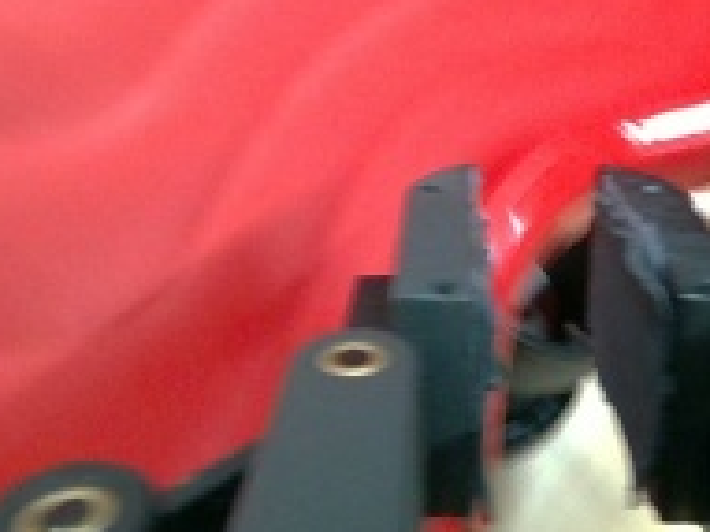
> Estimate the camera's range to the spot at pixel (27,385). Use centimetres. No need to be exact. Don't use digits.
Twelve centimetres.
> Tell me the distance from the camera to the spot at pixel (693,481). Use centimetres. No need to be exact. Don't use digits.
Eight centimetres.
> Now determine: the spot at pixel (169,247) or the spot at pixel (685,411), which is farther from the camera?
The spot at pixel (169,247).
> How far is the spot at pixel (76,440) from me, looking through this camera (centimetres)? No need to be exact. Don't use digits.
Twelve centimetres.
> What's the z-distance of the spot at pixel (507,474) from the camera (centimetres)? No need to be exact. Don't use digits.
Forty-four centimetres.
